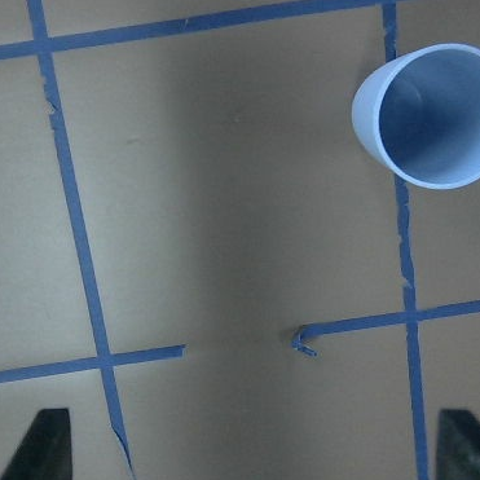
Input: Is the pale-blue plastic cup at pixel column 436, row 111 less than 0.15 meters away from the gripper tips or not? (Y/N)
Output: N
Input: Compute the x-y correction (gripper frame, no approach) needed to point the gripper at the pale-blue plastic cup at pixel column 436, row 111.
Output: 0.154 meters right, then 0.097 meters up
